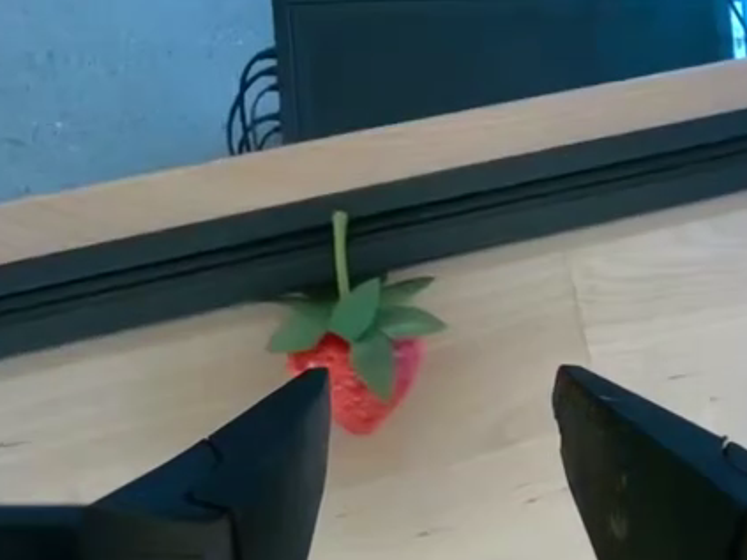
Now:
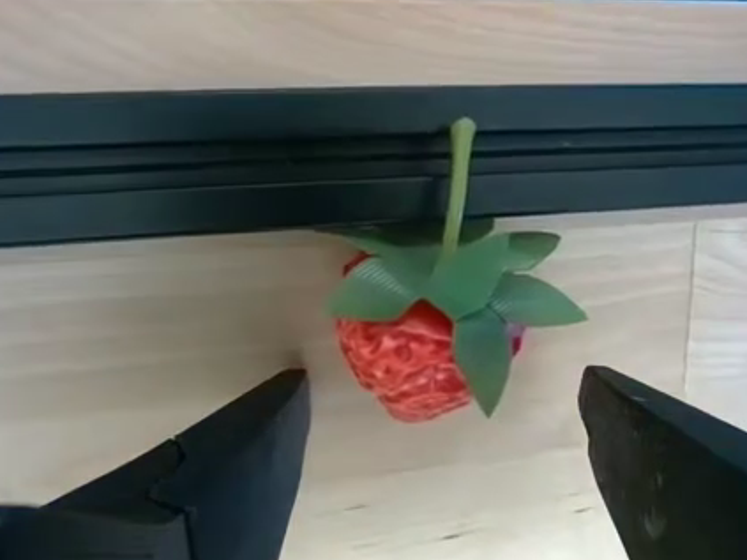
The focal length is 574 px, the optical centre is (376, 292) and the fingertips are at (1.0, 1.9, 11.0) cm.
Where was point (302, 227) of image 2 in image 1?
[250, 300]
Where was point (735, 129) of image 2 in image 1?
[554, 181]
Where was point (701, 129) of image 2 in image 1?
[526, 186]
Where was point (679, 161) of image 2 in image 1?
[518, 211]
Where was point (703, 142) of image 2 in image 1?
[533, 194]
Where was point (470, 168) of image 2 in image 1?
[350, 242]
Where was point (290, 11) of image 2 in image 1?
[232, 168]
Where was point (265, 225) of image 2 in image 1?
[225, 303]
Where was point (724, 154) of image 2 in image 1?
[554, 200]
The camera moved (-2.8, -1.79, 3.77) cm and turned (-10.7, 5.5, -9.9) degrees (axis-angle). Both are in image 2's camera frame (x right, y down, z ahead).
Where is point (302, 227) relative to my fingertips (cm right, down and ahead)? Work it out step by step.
Same point in image 1: (250, 300)
Lens distortion: small
Without the rotation = (250, 300) rotated by (10.7, -5.5, 9.9) degrees = (198, 163)
Parallax in x = 198 − 302 = -104 px
Pixels from centre = 198 − 376 = -178 px
Depth = (focal length × move right − pixels from centre × move ahead) ÷ parallax = (574 × (-2.8) − (-178) × 3.77) ÷ (-104) = (-1607.2 − (-671.06)) ÷ (-104) = -936.14 ÷ (-104) = 9.0 cm
Right of the camera = (x − centre x) × depth ÷ focal length = (302 − 376) × 9.0 ÷ 574 = -1.2 cm
Down from the camera = (y − centre y) × depth ÷ focal length = (227 − 292) × 9.0 ÷ 574 = -1.0 cm
Offset = (right, down, depth) − fingertips = (-1.2, -1.0, 9.0) − (1.0, 1.9, 11.0) = (-2.2, -2.9, -2.0) cm
Between the fingers? no
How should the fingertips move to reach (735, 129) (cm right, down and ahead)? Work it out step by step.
Same point in image 1: (554, 181)
Lens distortion: small
Without the rotation = (554, 181) rotated by (10.7, -5.5, 9.9) degrees = (529, 99)
Parallax in x = 529 − 735 = -206 px
Pixels from centre = 529 − 376 = 153 px
Depth = (focal length × move right − pixels from centre × move ahead) ÷ parallax = (574 × (-2.8) − 153 × 3.77) ÷ (-206) = (-1607.2 − 576.81) ÷ (-206) = -2184.01 ÷ (-206) = 10.6 cm
Right of the camera = (x − centre x) × depth ÷ focal length = (735 − 376) × 10.6 ÷ 574 = 6.6 cm
Down from the camera = (y − centre y) × depth ÷ focal length = (129 − 292) × 10.6 ÷ 574 = -3.0 cm
Offset = (right, down, depth) − fingertips = (6.6, -3.0, 10.6) − (1.0, 1.9, 11.0) = (5.6, -4.9, -0.4) cm
Between the fingers? no
